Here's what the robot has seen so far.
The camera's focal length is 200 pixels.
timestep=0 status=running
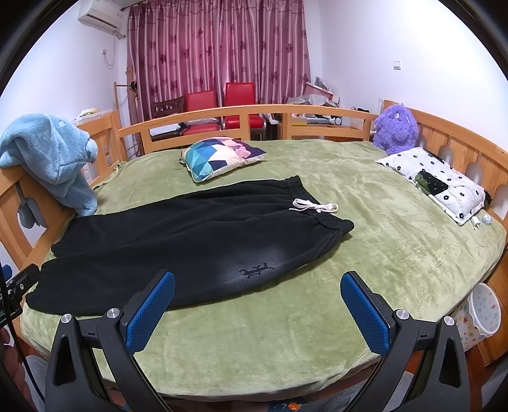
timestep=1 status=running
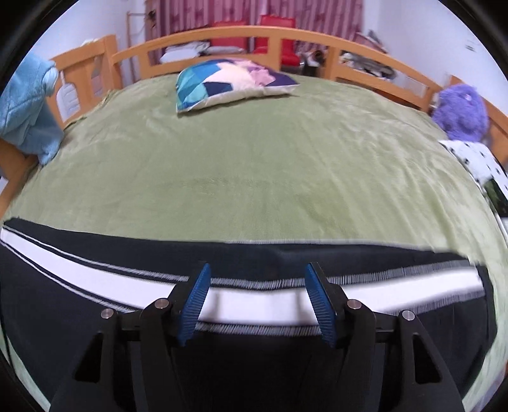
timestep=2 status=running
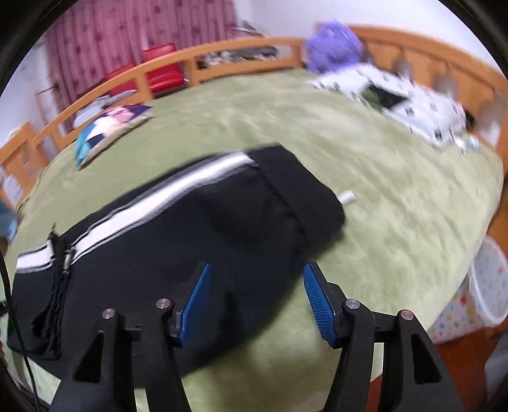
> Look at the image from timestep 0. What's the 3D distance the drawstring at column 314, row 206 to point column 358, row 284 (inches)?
19.0 inches
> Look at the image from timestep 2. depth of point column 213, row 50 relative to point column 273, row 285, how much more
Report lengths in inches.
23.3 inches
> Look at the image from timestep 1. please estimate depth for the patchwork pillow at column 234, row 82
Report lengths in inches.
16.7 inches
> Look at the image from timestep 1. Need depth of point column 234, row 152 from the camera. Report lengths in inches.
12.4 inches
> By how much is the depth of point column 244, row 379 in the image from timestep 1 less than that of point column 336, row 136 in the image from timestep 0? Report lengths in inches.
46.1 inches
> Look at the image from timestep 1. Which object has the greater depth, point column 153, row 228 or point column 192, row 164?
Point column 192, row 164
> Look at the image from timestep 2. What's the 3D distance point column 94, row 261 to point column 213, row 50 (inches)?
43.4 inches
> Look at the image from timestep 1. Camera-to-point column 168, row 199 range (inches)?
9.6 inches
